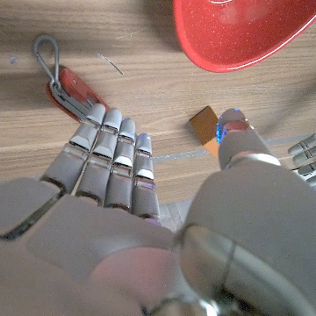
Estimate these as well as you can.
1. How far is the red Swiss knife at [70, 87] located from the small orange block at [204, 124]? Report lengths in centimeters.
About 21.4 centimetres
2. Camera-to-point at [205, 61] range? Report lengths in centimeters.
About 19.4 centimetres
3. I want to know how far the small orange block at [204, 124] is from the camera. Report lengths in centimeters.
About 32.7 centimetres
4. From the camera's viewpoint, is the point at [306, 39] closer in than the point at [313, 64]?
Yes
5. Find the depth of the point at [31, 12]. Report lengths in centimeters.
About 15.3 centimetres
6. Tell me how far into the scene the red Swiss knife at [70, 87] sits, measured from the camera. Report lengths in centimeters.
About 18.3 centimetres
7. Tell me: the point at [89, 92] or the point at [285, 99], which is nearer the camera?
The point at [89, 92]
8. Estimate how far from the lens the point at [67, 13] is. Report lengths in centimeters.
About 16.4 centimetres
